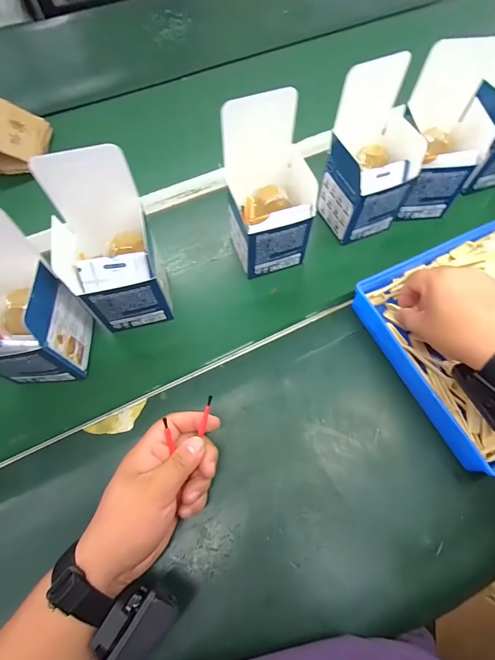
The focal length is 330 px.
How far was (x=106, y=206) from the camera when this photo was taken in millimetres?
338

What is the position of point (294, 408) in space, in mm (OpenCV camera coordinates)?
(52, 87, 372)

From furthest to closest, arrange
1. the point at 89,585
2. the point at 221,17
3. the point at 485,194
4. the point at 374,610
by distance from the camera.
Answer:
the point at 221,17 → the point at 485,194 → the point at 374,610 → the point at 89,585

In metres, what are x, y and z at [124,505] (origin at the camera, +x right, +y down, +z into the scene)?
(-0.100, 0.142, 0.271)

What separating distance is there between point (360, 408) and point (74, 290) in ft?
1.082

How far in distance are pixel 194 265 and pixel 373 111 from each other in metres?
0.287

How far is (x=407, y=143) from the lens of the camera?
15.80 inches

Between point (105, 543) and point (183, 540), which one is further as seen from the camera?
point (183, 540)

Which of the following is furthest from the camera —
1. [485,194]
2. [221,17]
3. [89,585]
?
[221,17]

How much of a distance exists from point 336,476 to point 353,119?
39.6cm

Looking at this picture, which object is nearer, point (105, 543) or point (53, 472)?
point (105, 543)

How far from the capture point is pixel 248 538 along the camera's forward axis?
32.6cm

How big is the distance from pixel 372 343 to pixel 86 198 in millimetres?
348

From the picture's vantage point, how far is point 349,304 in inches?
16.64

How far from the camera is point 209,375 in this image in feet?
1.286

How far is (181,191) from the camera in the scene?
0.512m

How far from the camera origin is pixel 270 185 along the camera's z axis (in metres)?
0.400

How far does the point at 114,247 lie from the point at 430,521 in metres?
0.425

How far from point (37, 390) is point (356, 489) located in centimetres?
38.4

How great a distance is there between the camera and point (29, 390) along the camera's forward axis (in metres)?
0.403

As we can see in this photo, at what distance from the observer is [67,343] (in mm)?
353

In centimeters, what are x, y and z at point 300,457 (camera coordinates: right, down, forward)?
(5.6, 13.7, 35.7)

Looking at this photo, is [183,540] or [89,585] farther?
[183,540]
